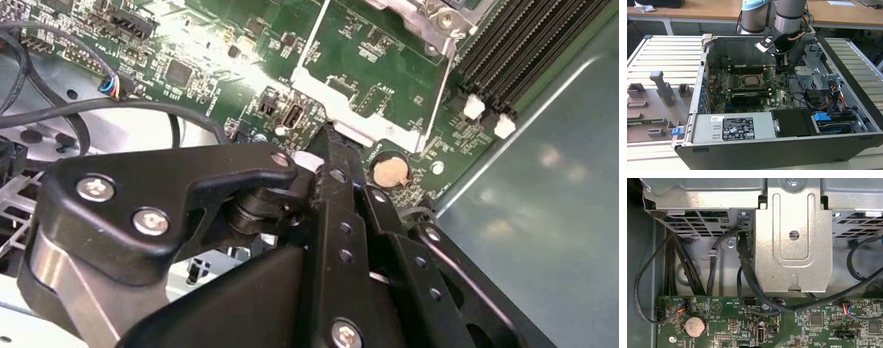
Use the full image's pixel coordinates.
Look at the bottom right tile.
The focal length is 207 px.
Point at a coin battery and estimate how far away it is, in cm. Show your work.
Position in the image: (695, 327)
Edges: (687, 319), (702, 333)
Span in the image = √((702 - 687)² + (333 - 319)²) = 21 px
Actual span ≈ 2.0 cm
Distance = focal length × actual span / span in the image = 207 × 2.0 / 21 = 19.7 cm
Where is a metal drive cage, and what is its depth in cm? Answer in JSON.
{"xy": [792, 226], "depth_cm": 12.9}
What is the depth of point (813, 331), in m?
0.207
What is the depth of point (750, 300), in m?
0.208
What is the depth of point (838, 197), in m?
0.131
